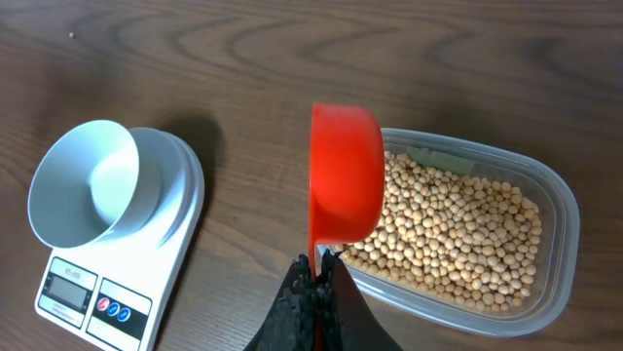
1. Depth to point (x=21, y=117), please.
It's roughly 453 mm from the lens.
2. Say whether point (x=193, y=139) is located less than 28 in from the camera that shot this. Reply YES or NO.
YES
